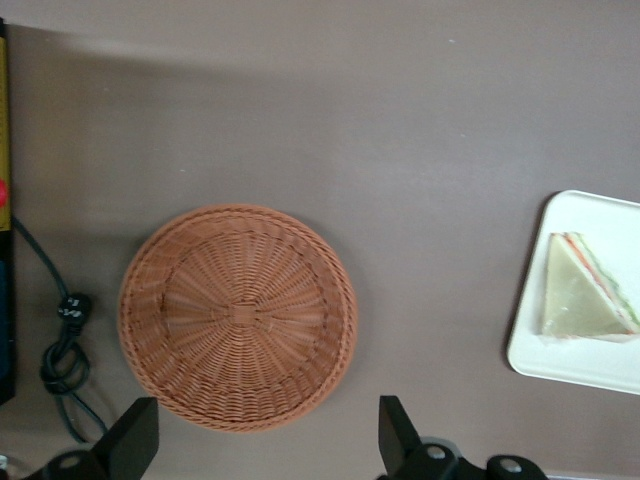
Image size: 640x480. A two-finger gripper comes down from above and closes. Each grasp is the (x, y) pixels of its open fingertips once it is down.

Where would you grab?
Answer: [[41, 346], [90, 339]]

